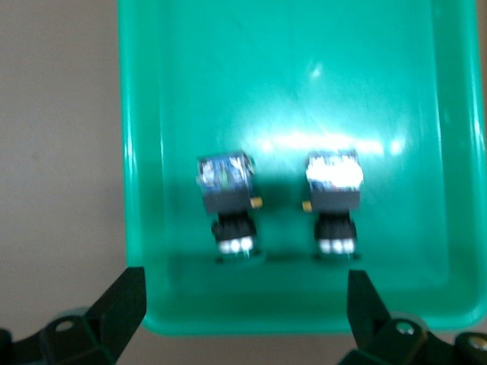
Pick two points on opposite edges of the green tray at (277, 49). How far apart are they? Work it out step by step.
Real span ≈ 24.7 cm
Edge pixels: (123, 138), (483, 127)
Span in the image = √((483 − 123)² + (138 − 127)²) = 360 px
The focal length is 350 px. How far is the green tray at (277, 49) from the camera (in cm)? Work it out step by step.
Distance from the camera = focal length × real span ÷ span in the image = 350 × 24.7 ÷ 360 = 24.0 cm
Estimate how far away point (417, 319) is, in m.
0.228
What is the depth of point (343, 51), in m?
0.261
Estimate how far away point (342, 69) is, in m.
0.261
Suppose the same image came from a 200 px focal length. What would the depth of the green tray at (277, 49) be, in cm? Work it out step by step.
Distance from the camera = focal length × real span ÷ span in the image = 200 × 24.7 ÷ 360 = 13.7 cm
